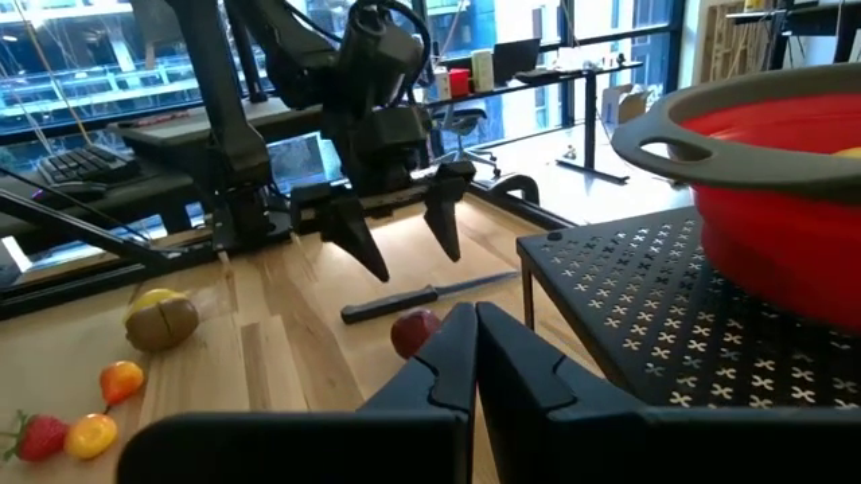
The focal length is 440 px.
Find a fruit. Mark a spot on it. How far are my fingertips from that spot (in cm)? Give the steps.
Where the fingertips would meet: at (481, 316), depth ≈ 10.9 cm
Fruit: at (90, 436), depth ≈ 33.2 cm
Ahead = object depth - fingertip depth = 33.2 - 10.9 = 22.3 cm
Right of the fingertips ≈ -28.0 cm
Down from the fingertips ≈ 13.1 cm
Total distance = sqrt(ahead^2 + right^2 + down^2) = sqrt(22.3^2 + (-28.0)^2 + 13.1^2) = 38.1 cm
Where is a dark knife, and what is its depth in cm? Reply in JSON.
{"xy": [357, 313], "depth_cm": 46.4}
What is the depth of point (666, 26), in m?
4.817
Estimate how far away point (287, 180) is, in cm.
346.5
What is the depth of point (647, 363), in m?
0.168
